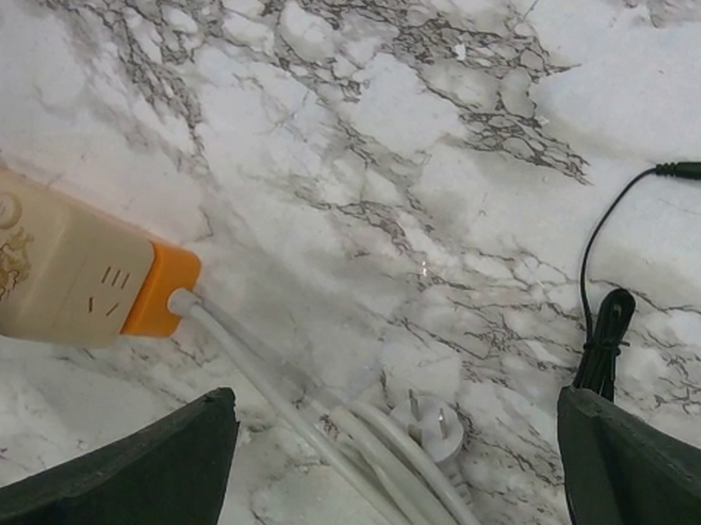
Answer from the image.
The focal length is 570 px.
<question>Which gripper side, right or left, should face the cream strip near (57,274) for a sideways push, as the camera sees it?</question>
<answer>left</answer>
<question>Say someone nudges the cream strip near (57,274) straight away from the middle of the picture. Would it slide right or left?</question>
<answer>left</answer>
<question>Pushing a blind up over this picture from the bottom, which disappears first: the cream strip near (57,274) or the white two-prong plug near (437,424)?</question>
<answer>the white two-prong plug</answer>
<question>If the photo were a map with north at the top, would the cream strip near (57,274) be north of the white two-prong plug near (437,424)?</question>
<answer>yes</answer>
